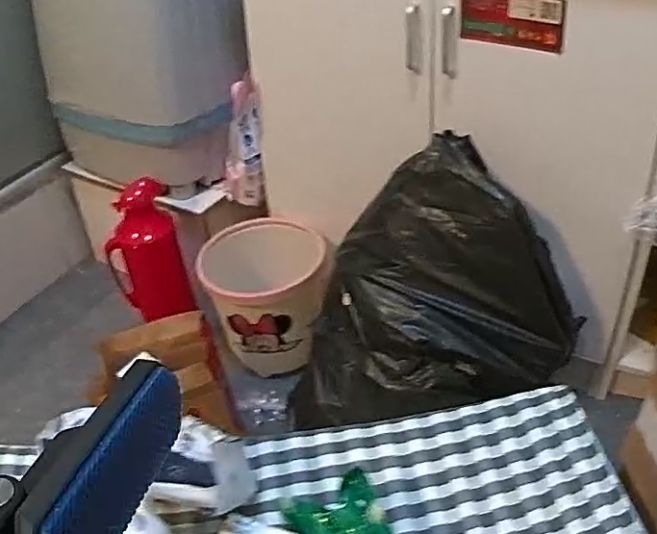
What's the depth to the spot at pixel 283,368?
[1] 1108 mm
[2] 1787 mm
Answer:
[1]
In this picture, how far from the camera is the spot at pixel 43,85?
[1] 528 mm
[2] 1919 mm
[3] 812 mm
[4] 1249 mm
Answer:
[4]
Camera distance of the spot at pixel 209,374?
[1] 838 mm
[2] 1687 mm
Answer:
[1]
Depth to the spot at pixel 44,375, please.
[1] 1188 mm
[2] 1763 mm
Answer:
[1]
How far does the spot at pixel 44,375 sit from the spot at pixel 209,374?
[1] 1134 mm
[2] 297 mm
[3] 581 mm
Answer:
[3]
i need the depth for the spot at pixel 74,330
[1] 1296 mm
[2] 877 mm
Answer:
[1]
Estimate the camera's range to the spot at pixel 131,49.
[1] 5674 mm
[2] 1762 mm
[3] 3162 mm
[4] 982 mm
Answer:
[4]
